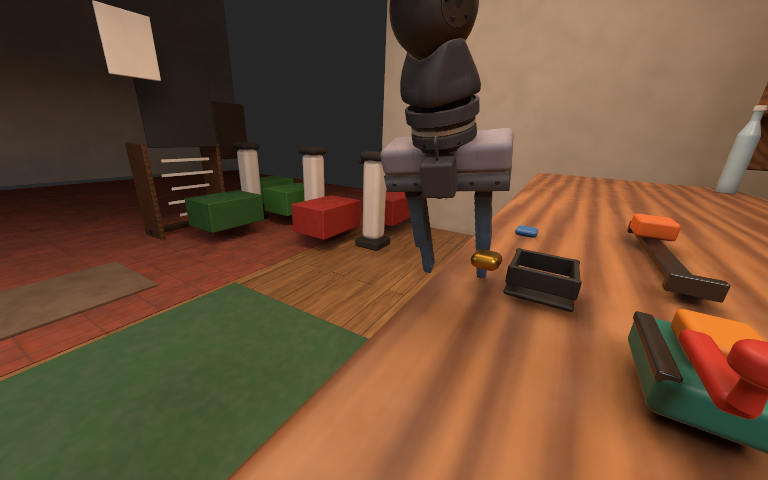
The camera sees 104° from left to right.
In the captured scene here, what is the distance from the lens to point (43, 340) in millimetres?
1508

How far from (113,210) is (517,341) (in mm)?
4974

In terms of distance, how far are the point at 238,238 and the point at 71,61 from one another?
5491 millimetres

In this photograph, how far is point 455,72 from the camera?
247mm

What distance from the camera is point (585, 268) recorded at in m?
0.43

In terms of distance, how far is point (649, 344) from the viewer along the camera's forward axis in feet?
0.67

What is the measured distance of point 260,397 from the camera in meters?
1.21

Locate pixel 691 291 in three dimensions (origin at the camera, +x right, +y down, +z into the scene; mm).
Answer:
(344, 58, 338)

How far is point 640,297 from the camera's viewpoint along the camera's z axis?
0.36 meters

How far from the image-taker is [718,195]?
3.739 ft

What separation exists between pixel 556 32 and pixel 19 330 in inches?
163.24

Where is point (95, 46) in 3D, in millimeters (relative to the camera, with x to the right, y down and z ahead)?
(-5207, -3492, 5439)

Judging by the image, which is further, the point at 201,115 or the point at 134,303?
the point at 201,115

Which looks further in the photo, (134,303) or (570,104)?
(570,104)

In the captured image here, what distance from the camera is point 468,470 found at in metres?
0.16

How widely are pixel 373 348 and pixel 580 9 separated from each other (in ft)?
11.04

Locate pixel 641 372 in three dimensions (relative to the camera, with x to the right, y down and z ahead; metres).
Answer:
(0.175, 0.090, 0.205)

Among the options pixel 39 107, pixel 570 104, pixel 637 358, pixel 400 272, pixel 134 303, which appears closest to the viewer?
pixel 637 358

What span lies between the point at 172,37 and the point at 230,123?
5.04 metres

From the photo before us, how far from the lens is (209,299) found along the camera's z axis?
1884 mm

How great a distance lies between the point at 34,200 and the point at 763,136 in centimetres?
707.2

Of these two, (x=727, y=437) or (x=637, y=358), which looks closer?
(x=727, y=437)

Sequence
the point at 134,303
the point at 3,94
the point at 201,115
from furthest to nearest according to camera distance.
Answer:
the point at 3,94
the point at 201,115
the point at 134,303
